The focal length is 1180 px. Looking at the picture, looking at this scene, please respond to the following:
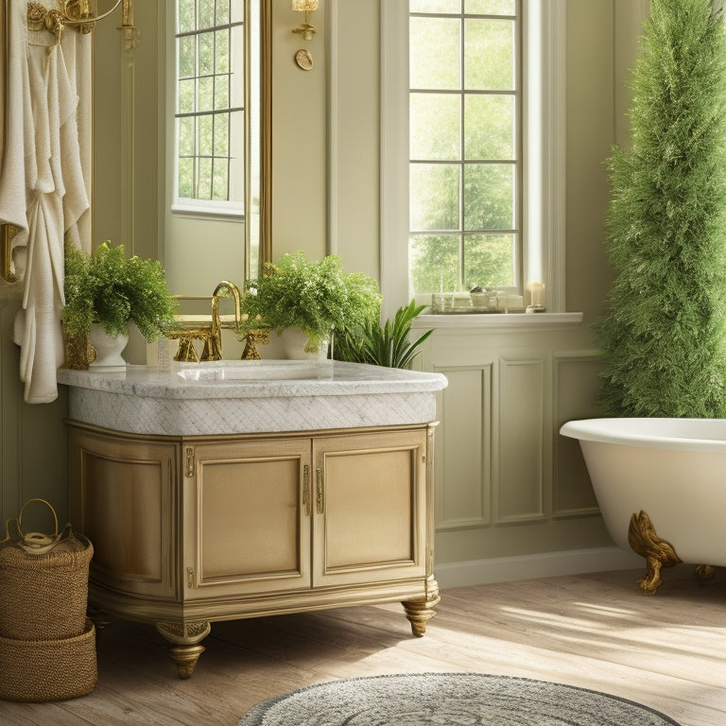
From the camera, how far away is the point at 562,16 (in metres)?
4.76

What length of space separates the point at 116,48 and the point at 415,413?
157 centimetres

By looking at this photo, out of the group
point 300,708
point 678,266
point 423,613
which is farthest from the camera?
point 678,266

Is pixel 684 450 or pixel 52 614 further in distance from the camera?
pixel 684 450

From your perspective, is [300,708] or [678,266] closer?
[300,708]

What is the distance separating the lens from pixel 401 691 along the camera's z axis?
10.7 ft

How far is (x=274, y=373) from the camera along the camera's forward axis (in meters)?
3.90

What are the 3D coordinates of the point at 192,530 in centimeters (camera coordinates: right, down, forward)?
(-49, 48, 337)

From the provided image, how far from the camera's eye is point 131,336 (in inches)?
158

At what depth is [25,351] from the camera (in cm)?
364

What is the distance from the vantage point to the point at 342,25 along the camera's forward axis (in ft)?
14.3

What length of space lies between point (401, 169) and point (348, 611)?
165cm

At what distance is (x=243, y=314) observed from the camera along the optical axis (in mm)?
4129

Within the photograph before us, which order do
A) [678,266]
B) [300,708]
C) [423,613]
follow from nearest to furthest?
1. [300,708]
2. [423,613]
3. [678,266]

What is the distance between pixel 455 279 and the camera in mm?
4797

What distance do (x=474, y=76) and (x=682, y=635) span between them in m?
2.33

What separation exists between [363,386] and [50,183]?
1.14 metres

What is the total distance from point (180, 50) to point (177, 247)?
668mm

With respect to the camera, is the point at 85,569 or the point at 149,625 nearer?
the point at 85,569

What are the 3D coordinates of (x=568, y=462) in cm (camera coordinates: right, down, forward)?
(85, 41, 489)

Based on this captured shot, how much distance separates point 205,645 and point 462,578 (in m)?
1.22

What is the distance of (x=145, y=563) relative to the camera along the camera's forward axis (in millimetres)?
3422

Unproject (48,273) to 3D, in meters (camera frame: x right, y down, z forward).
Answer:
(-0.96, -0.27, 3.63)
